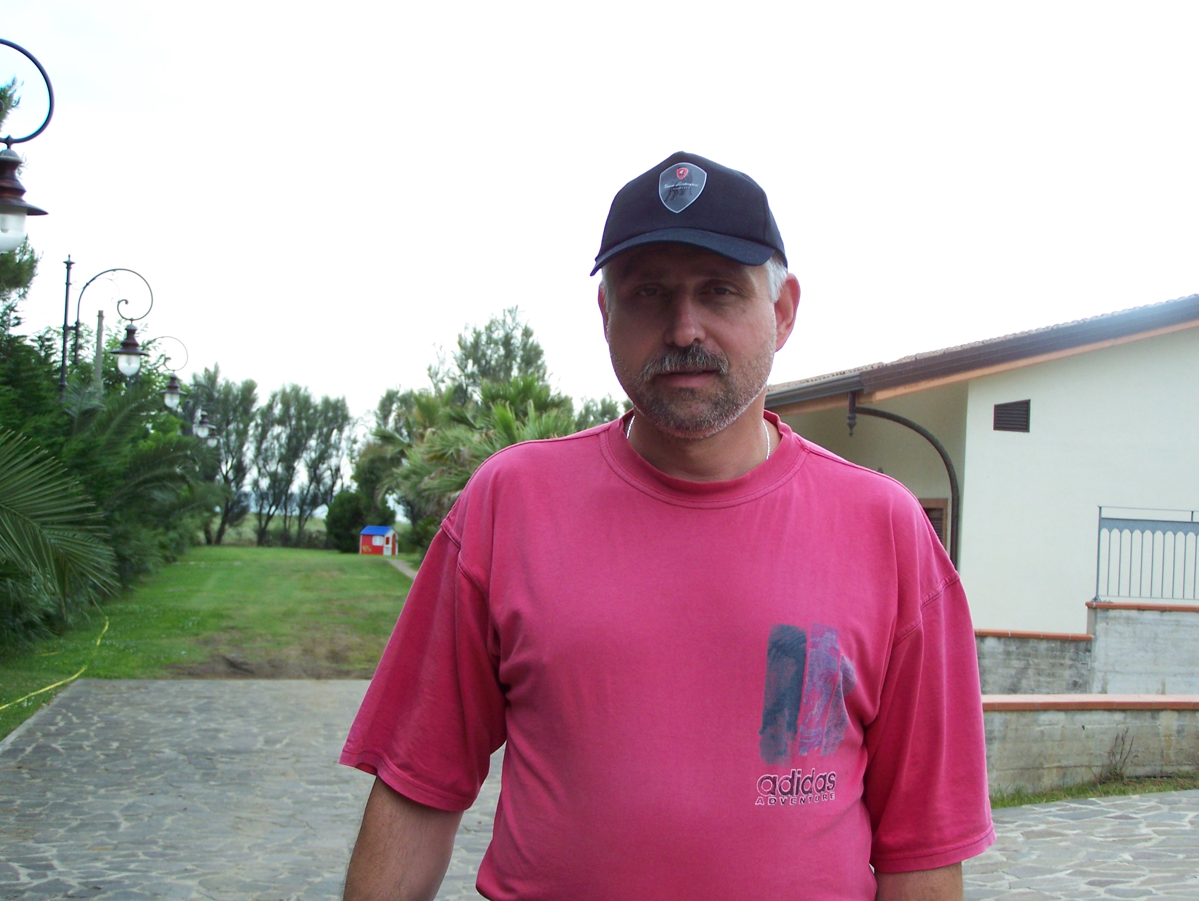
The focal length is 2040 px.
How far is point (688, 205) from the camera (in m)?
1.786
